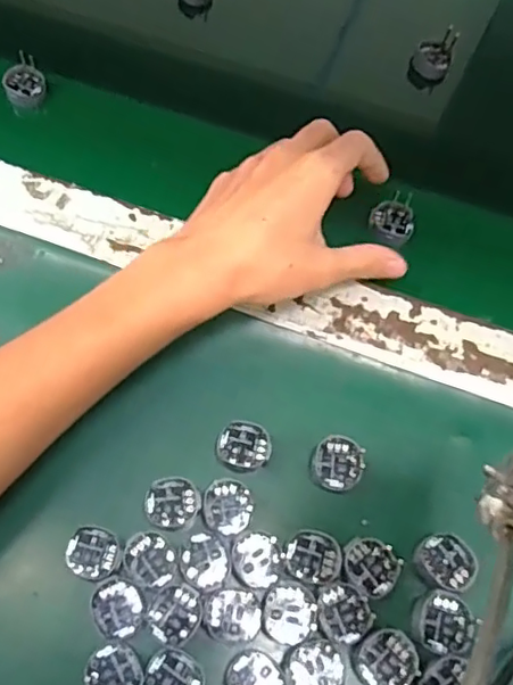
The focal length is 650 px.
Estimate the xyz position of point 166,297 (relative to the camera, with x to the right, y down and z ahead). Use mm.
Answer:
(-44, -22, 315)

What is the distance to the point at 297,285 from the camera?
1.151ft

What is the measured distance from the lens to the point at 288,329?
0.386 metres

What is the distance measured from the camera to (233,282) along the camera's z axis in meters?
0.328

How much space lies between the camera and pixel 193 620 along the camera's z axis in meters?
0.311

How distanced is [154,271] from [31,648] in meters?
0.191

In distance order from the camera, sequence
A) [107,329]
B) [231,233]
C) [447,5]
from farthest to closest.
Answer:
[447,5], [231,233], [107,329]

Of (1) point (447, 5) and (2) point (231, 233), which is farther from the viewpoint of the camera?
(1) point (447, 5)

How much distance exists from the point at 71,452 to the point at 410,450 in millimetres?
185

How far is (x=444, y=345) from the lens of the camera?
0.393 metres

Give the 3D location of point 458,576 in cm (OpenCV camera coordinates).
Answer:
(10.0, 11.6, 33.2)

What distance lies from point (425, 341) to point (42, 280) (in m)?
0.231

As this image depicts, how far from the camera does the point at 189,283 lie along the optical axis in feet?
1.048

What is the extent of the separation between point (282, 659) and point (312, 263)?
0.198 meters

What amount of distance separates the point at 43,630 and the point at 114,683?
0.042 m

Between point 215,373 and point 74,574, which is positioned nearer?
point 74,574

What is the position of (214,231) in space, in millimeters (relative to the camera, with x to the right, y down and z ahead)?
(-22, -58, 335)

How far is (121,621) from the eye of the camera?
307 mm

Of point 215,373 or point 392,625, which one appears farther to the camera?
point 215,373

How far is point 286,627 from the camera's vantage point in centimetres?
31.5

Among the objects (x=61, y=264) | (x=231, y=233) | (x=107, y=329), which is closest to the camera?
(x=107, y=329)

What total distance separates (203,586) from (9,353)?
14.6cm

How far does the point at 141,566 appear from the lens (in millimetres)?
317
